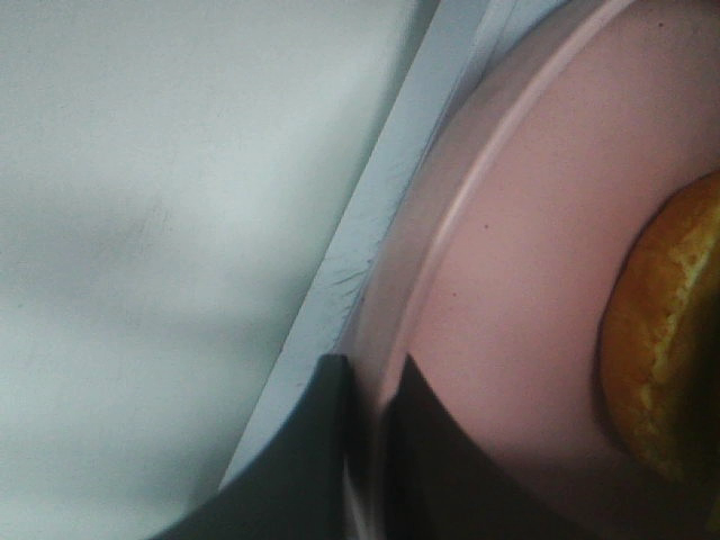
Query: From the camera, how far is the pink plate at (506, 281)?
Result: That's 13.5 cm.
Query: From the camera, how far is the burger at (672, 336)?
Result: That's 13.7 cm.
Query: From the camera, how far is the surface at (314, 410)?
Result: That's 9.1 cm.
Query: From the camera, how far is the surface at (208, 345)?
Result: That's 20.2 cm.
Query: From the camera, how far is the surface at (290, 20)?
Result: That's 18.7 cm.
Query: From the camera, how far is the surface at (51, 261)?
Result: That's 17.0 cm.
